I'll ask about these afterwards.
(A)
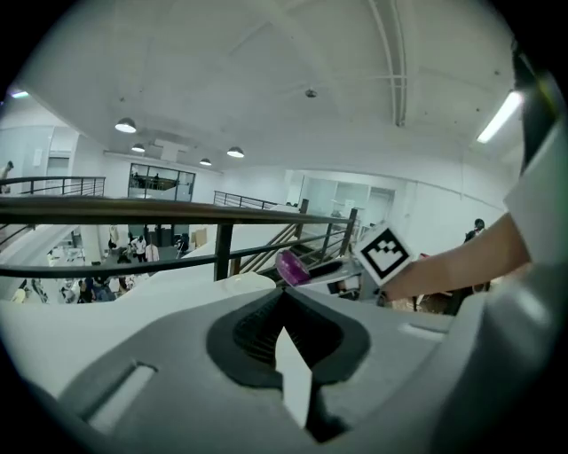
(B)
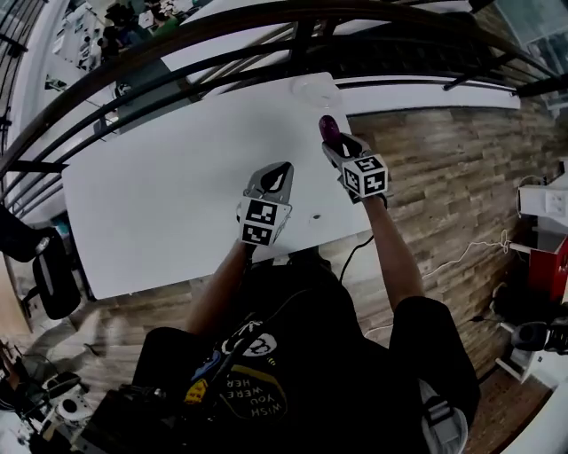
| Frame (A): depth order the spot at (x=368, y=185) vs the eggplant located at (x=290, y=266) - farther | spot at (x=368, y=185) |
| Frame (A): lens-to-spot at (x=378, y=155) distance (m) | 2.77 |
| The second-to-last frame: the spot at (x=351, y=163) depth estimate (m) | 3.17 |
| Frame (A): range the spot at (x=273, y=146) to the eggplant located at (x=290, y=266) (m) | 4.98 |
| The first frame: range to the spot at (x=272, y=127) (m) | 3.79 |
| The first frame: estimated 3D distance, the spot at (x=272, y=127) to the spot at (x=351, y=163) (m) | 2.73 |
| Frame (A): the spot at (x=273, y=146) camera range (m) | 4.31 |
